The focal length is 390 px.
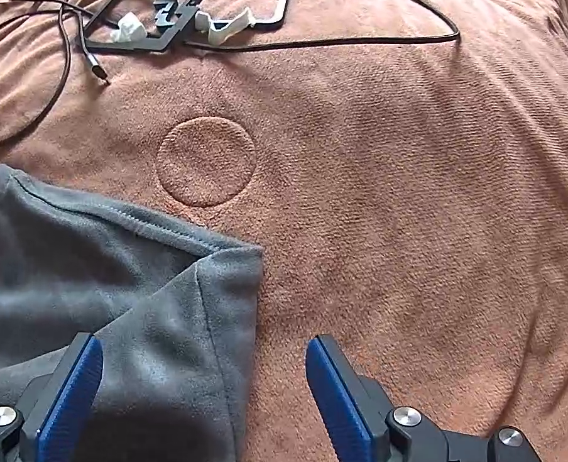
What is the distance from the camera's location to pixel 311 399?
0.17 m

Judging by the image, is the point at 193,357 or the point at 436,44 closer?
the point at 193,357

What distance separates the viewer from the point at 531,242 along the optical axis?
188 millimetres

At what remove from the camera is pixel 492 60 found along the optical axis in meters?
0.23

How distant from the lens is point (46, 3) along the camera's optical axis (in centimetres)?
31.5

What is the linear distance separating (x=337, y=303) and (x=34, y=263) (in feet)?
0.54

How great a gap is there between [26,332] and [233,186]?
0.460 feet

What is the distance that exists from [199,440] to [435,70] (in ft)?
0.79

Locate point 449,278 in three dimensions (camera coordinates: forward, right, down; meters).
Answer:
(0.182, 0.082, 0.022)

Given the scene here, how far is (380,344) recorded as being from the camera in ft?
0.57

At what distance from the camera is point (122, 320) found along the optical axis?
173 millimetres

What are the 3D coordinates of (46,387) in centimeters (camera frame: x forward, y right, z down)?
(8.0, -5.7, 3.9)

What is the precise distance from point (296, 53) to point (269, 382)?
19.4cm

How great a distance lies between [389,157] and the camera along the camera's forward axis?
206 millimetres

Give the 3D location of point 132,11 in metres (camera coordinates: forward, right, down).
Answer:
(0.284, -0.120, -0.189)

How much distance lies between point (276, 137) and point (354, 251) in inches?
2.99

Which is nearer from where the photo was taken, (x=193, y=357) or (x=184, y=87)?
(x=193, y=357)

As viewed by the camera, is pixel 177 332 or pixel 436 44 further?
pixel 436 44

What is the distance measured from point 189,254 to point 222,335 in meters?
0.04

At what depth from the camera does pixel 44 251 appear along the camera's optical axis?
0.628ft

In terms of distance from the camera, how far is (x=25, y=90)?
9.65 inches
